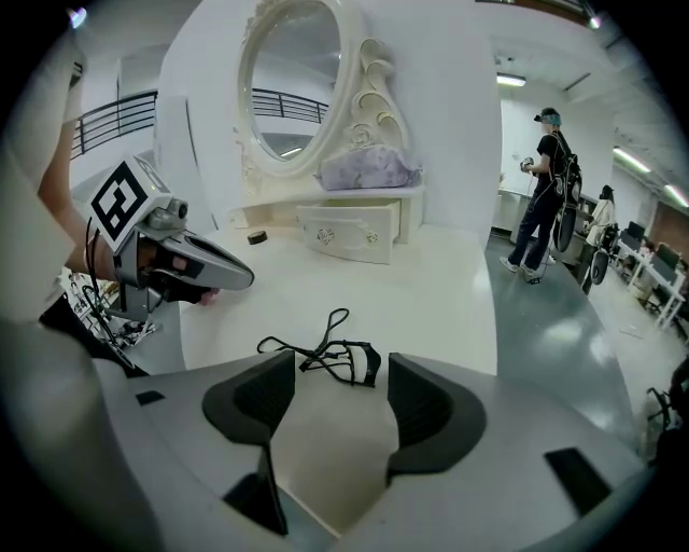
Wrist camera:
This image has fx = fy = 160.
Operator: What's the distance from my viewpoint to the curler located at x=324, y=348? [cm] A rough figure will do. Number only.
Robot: 12
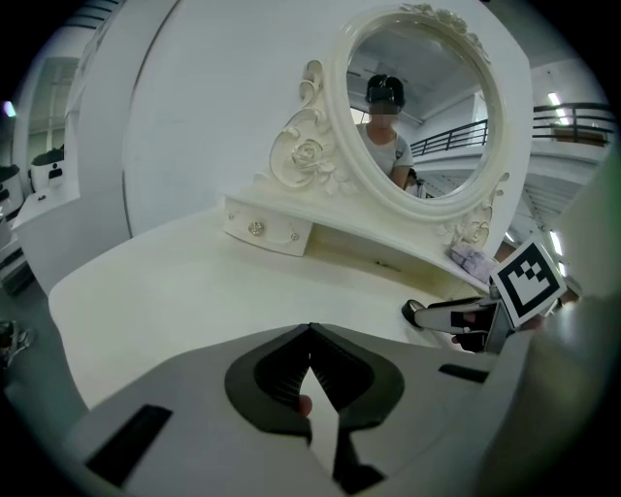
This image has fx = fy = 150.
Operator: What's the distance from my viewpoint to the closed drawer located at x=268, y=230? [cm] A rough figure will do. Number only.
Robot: 24
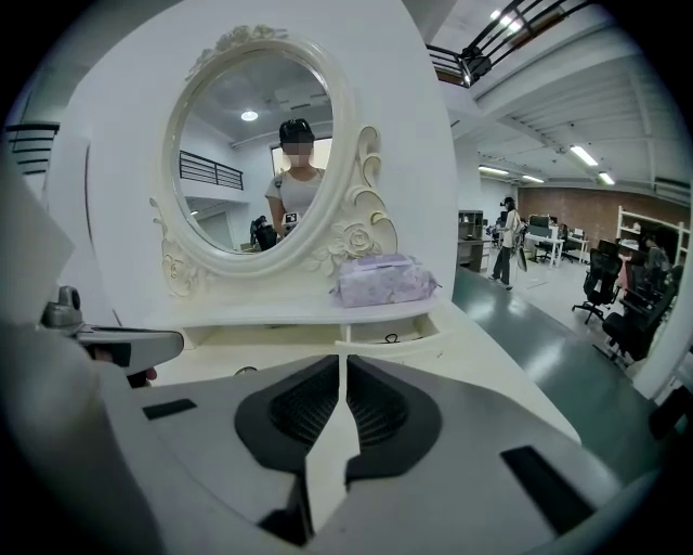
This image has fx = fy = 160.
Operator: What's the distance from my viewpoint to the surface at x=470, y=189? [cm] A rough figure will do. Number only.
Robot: 286
